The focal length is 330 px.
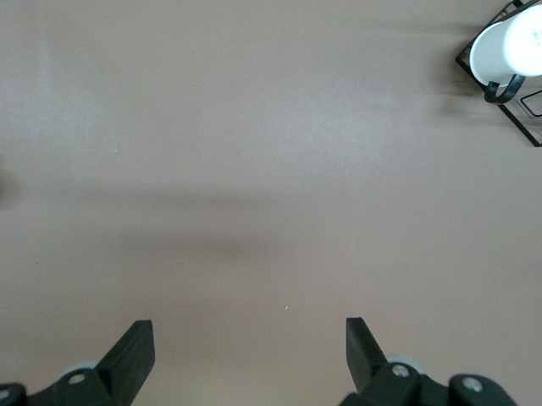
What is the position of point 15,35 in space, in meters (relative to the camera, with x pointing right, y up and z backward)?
(-0.465, 0.306, -0.588)

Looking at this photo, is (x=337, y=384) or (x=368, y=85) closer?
(x=368, y=85)

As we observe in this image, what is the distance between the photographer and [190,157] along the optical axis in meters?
0.618

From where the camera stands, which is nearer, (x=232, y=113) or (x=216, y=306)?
(x=232, y=113)

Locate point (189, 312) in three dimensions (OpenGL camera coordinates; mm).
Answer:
(-171, -222, -668)

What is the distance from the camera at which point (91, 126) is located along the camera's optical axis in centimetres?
61.2

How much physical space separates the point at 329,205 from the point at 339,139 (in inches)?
4.87

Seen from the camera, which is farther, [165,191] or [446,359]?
[446,359]

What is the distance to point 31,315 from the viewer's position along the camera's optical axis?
2.218 ft

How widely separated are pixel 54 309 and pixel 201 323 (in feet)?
1.004

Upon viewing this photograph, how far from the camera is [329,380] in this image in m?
0.688

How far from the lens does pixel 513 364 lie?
26.52 inches

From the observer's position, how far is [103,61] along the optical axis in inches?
23.34

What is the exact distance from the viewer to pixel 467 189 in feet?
2.031

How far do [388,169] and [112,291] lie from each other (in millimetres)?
599

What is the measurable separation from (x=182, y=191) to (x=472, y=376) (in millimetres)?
585

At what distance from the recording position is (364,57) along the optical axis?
58.6 cm
